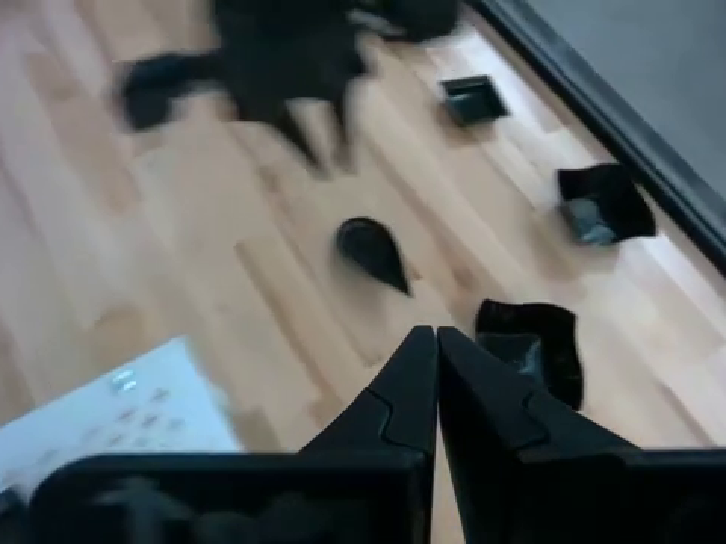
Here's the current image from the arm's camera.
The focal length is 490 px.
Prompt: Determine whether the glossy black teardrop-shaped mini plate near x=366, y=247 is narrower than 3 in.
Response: Yes

